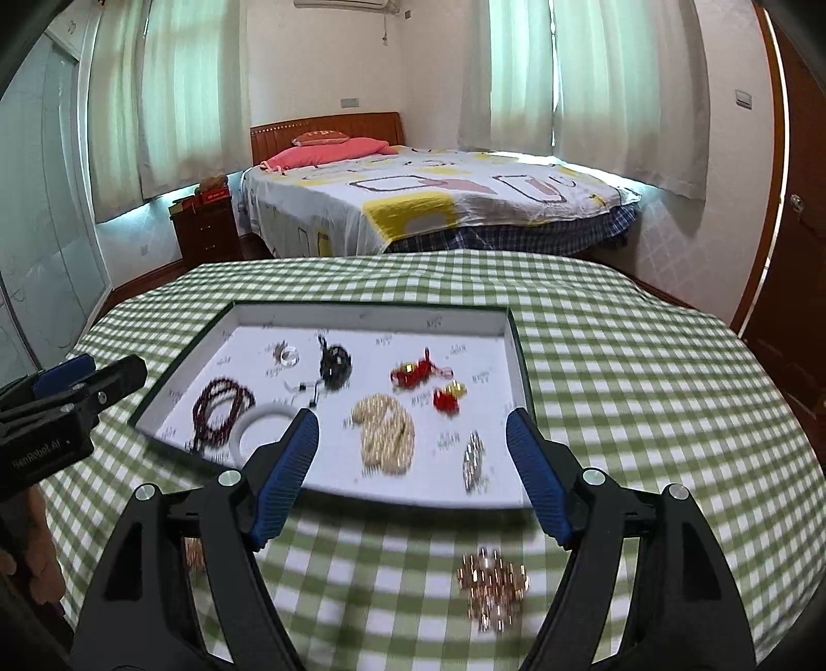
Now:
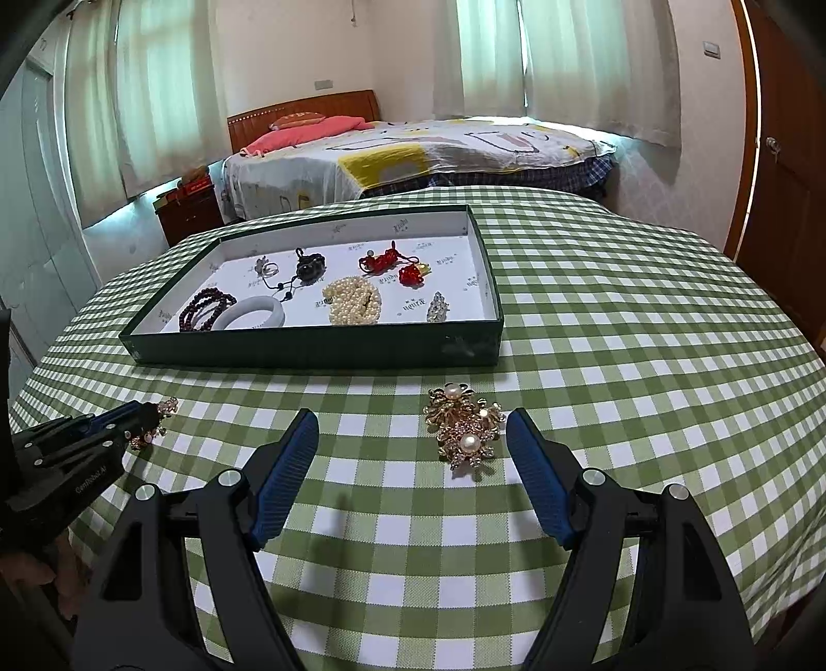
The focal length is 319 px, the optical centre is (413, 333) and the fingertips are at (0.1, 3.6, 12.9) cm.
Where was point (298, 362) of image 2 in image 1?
[330, 506]
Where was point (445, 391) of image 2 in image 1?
[478, 561]
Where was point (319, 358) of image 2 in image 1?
[352, 503]
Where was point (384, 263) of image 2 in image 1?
[417, 377]
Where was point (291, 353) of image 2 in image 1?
[323, 495]
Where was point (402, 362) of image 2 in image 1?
[436, 515]
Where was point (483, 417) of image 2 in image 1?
[511, 584]
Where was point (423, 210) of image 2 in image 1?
[459, 308]
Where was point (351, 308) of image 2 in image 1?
[383, 444]
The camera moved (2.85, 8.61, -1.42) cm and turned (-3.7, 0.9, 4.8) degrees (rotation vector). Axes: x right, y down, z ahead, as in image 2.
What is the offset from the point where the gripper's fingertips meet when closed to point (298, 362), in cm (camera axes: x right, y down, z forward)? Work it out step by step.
Same point in image 1: (330, 506)
Lens distortion: too large to triangulate
Depth by eye ~ 20.0 cm
Right of the camera ~ -7.6 cm
Down from the camera ~ 1.9 cm
Offset = (right, down, depth) - fingertips = (-7.6, 1.9, 20.0) - (0.1, 3.6, 12.9) = (-7.7, -1.7, 7.1) cm
Is that point where the fingertips would close? no
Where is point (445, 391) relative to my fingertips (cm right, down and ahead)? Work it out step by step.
Same point in image 1: (478, 561)
Lens distortion: too large to triangulate
Depth by eye ~ 16.7 cm
Right of the camera = (x - centre x) * depth / focal length = (445 - 413) * 16.7 / 319 = 1.7 cm
Down from the camera = (y - centre y) * depth / focal length = (391 - 333) * 16.7 / 319 = 3.0 cm
Offset = (right, down, depth) - fingertips = (1.7, 3.0, 16.7) - (0.1, 3.6, 12.9) = (1.6, -0.6, 3.8) cm
Is that point where the fingertips would close? no
